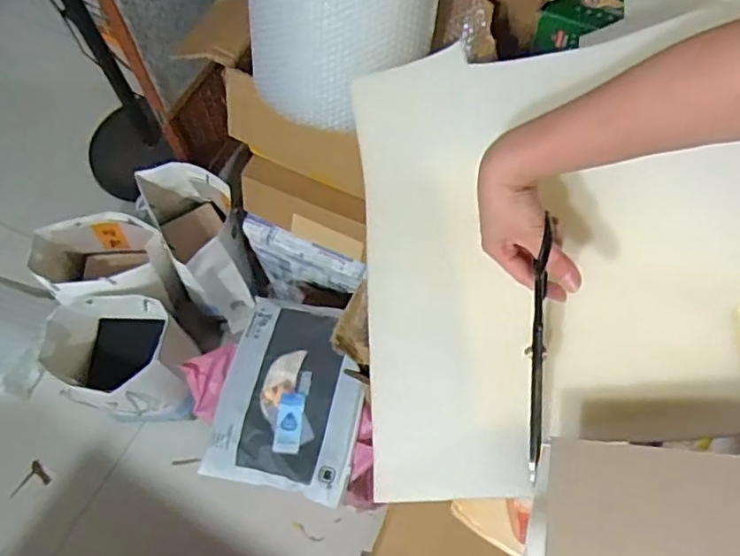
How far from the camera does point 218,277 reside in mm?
1282

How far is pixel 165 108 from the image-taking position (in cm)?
135.3

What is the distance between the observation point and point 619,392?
60.1cm

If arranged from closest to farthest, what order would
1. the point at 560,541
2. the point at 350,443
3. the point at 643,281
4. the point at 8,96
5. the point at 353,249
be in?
1. the point at 560,541
2. the point at 643,281
3. the point at 350,443
4. the point at 353,249
5. the point at 8,96

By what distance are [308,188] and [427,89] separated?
1.506ft

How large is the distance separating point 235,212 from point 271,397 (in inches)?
15.07

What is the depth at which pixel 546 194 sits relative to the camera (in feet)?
2.135

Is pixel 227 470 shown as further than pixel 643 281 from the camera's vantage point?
Yes

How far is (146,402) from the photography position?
119.6 cm

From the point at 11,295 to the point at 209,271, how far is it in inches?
22.63

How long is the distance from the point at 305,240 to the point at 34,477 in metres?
0.767

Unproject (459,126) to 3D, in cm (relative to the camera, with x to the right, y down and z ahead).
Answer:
(9.4, -15.8, 67.1)

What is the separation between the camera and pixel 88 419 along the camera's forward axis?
1416 mm

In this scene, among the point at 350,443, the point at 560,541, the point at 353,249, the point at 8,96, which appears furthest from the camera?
the point at 8,96

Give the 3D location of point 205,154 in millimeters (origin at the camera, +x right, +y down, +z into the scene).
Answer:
(-384, -289, 1507)

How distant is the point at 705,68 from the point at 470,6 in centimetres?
57.1

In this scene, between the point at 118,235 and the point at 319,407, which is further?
the point at 118,235

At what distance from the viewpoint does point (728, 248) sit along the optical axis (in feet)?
2.007

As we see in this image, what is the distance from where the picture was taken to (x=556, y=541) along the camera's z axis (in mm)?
519

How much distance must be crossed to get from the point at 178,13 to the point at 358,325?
31.16 inches

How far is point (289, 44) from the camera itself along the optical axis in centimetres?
81.0

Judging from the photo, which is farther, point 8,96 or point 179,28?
point 8,96

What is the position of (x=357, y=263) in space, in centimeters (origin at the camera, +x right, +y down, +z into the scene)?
(-2.2, -2.6, 112.7)
